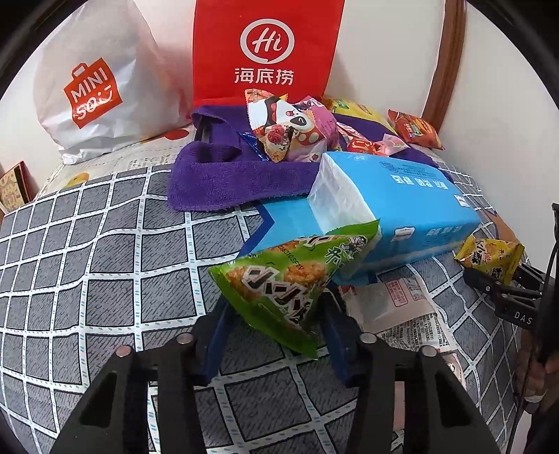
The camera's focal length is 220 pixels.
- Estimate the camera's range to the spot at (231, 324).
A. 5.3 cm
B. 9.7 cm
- B
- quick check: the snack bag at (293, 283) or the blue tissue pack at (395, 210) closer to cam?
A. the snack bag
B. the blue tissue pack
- A
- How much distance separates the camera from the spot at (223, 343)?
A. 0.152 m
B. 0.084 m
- B
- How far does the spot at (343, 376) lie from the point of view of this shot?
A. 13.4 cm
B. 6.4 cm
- B
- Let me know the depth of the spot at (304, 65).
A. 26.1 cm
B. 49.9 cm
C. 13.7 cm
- A
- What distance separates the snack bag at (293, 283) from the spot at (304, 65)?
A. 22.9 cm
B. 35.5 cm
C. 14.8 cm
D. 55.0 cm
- B
